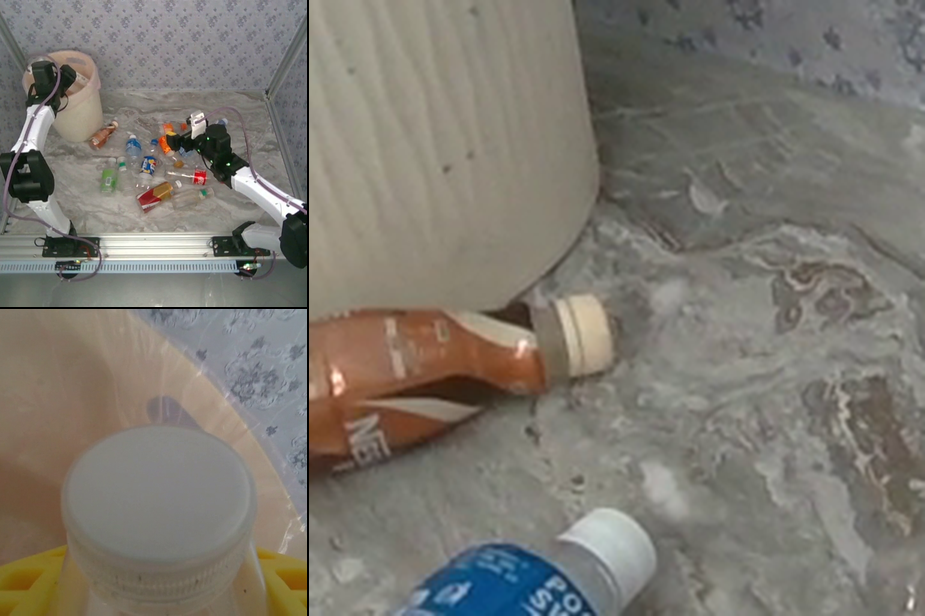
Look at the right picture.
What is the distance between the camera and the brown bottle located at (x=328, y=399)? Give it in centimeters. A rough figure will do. 44 cm
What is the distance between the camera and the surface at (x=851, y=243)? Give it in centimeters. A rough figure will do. 52 cm
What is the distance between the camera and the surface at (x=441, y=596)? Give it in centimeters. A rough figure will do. 34 cm
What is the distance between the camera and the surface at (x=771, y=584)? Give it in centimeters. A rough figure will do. 39 cm
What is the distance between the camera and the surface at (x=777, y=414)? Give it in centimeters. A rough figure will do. 45 cm
